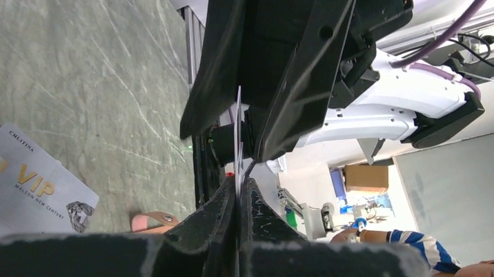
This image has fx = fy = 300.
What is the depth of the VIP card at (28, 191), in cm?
19.4
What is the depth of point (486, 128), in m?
2.35
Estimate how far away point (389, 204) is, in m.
2.53
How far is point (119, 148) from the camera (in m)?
0.29
